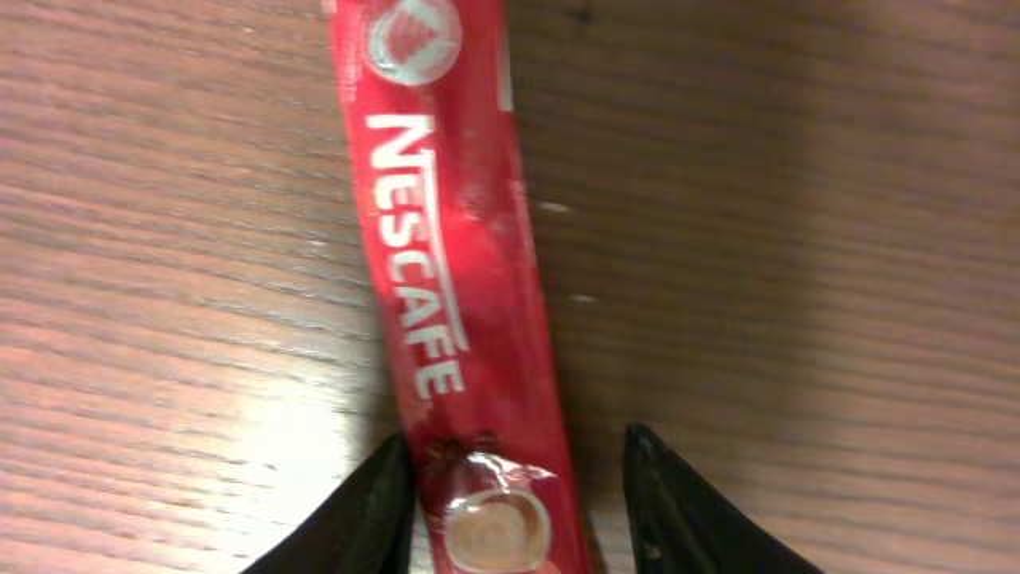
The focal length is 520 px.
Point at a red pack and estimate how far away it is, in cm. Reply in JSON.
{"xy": [423, 72], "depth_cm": 7.6}
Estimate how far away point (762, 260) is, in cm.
9.9
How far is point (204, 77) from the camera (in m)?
0.093
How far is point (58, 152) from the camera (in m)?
0.093
